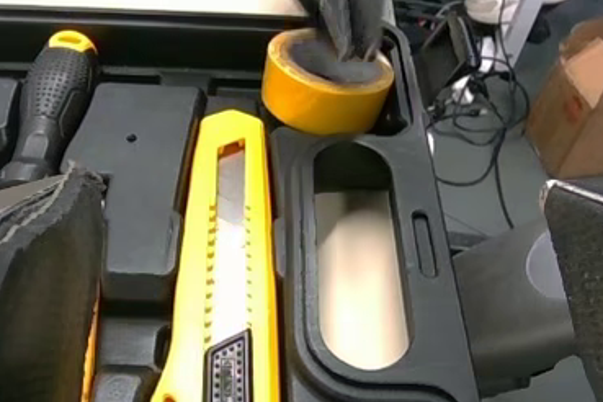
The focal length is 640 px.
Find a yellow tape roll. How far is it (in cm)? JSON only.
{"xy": [326, 84], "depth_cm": 22.1}
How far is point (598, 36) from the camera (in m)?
1.094
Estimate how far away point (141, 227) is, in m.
0.201
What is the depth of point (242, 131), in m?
0.233
